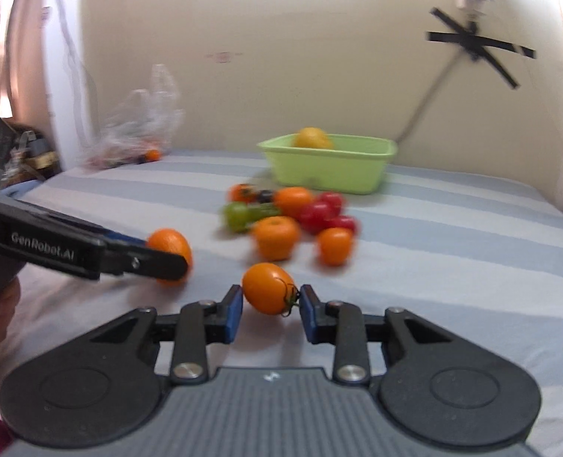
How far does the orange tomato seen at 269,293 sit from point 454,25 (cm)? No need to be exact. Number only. 53
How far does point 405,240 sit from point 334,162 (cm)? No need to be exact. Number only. 13
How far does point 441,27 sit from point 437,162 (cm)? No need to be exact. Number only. 26
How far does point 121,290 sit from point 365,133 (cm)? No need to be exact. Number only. 48
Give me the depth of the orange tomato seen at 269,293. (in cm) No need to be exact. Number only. 14
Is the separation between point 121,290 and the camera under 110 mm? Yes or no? No.
